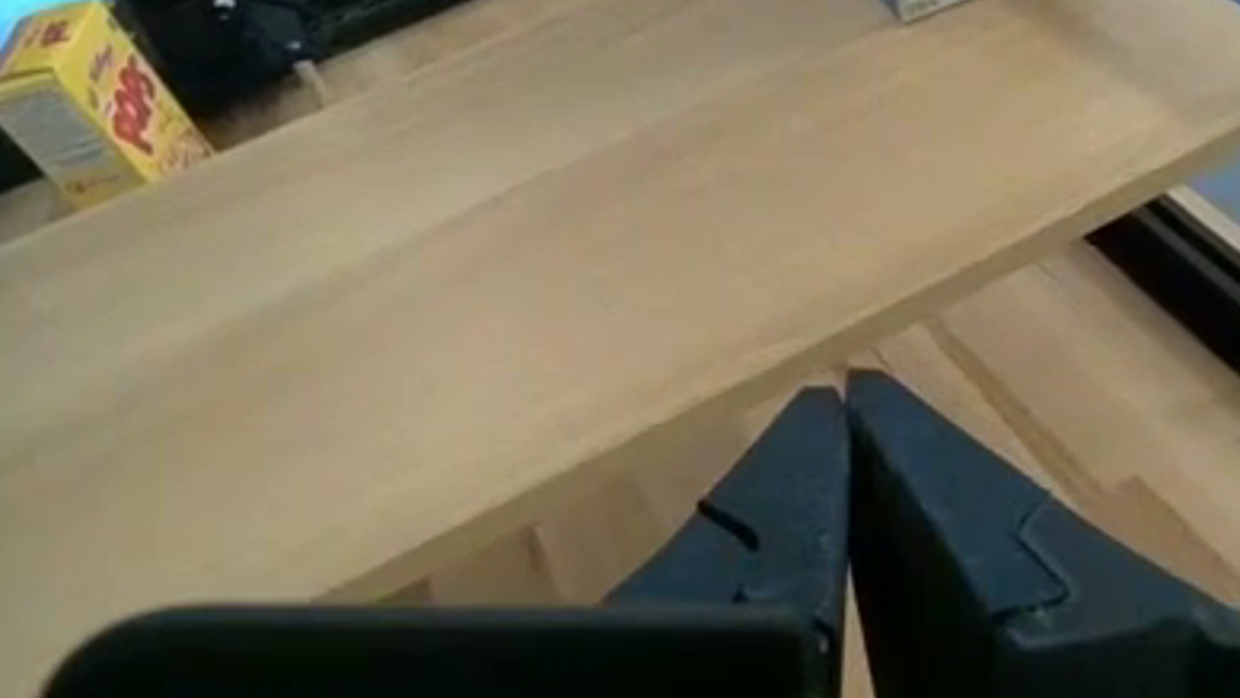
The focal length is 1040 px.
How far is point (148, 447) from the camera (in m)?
0.274
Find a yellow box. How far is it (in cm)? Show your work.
Pixel: (84, 109)
Endpoints: (27, 152), (148, 63)
Apparent span = √((148 - 27)² + (152 - 63)²) = 150 px
Real span ≈ 7.8 cm
Depth = focal length × real span / apparent span = 1040 × 7.8 / 150 = 54.1 cm
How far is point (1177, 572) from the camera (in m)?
0.347
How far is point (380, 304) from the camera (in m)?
0.298
